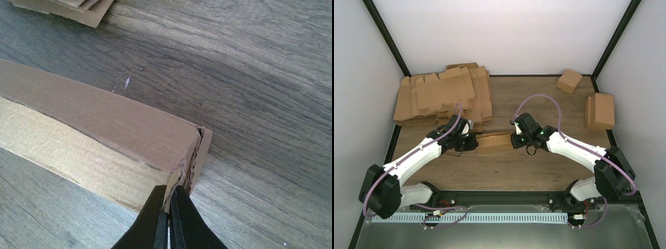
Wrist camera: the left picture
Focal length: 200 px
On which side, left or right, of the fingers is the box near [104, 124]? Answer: left
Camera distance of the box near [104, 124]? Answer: approx. 11.0 cm
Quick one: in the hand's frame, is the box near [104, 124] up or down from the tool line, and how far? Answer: up 2.5 cm
